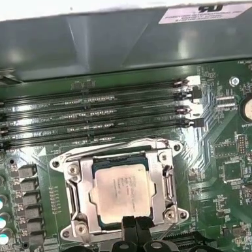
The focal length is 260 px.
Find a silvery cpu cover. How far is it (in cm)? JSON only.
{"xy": [165, 179], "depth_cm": 20.0}
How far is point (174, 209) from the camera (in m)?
0.204
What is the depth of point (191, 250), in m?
0.110
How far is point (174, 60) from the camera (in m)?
0.177
